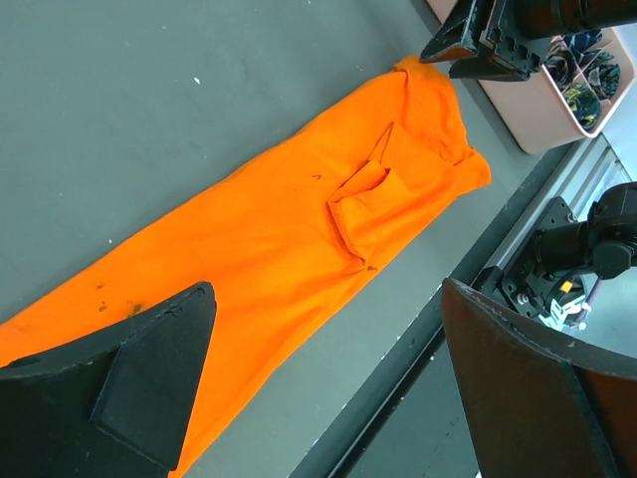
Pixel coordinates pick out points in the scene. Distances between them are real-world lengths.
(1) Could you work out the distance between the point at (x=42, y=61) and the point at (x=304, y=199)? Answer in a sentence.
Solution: The straight-line distance between the point at (x=42, y=61) and the point at (x=304, y=199) is 22.0 cm.
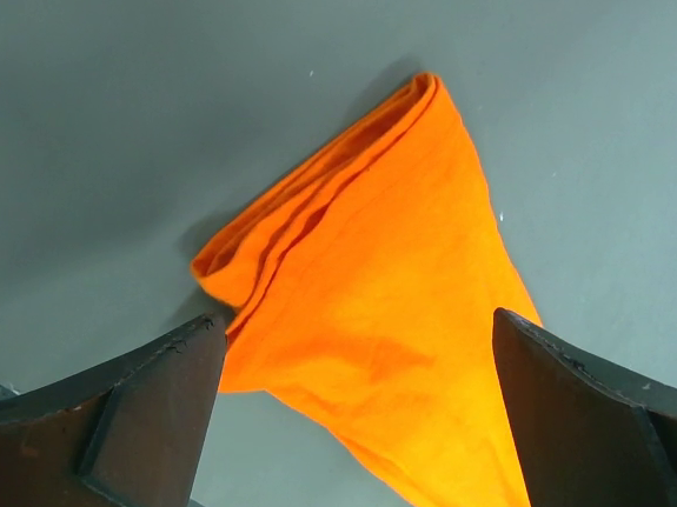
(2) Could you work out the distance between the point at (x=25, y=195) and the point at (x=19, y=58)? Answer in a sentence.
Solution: The straight-line distance between the point at (x=25, y=195) and the point at (x=19, y=58) is 4.2 cm.
